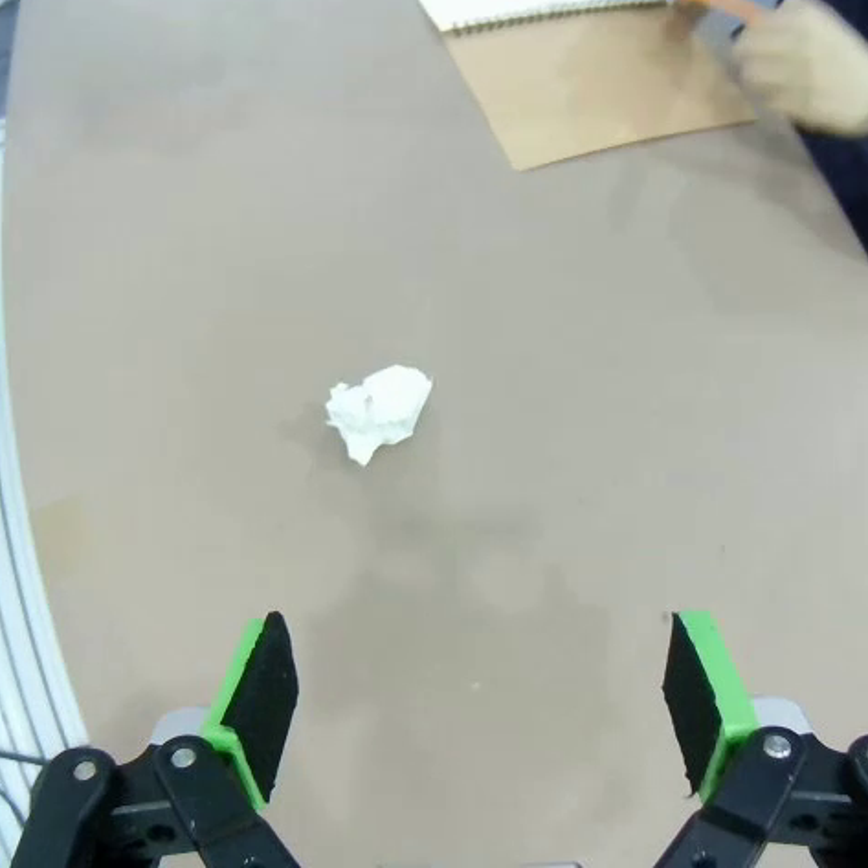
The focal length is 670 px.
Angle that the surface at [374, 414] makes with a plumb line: 79°
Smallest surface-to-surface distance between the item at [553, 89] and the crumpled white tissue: 16 centimetres
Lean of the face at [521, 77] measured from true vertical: 90°
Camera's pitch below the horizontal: 77°
